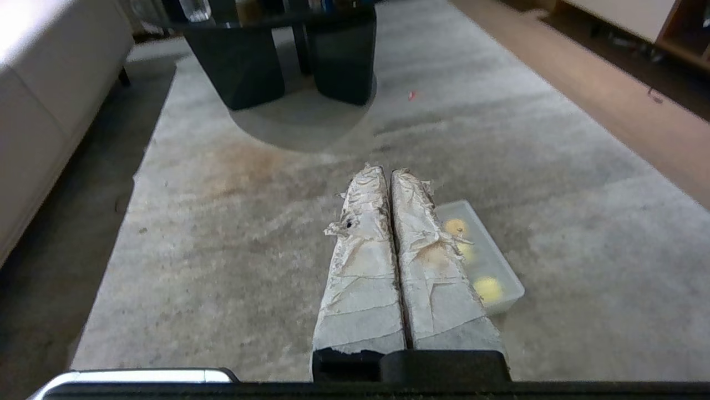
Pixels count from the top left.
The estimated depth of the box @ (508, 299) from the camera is 693 mm.
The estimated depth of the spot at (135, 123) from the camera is 1425 mm.
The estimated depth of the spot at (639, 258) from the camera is 822 mm.
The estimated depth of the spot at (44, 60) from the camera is 1017 mm.
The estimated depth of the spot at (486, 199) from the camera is 980 mm.
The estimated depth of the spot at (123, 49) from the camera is 1500 mm.
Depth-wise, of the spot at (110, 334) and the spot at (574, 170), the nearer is the spot at (110, 334).
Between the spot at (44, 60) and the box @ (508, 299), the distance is 1372 mm.
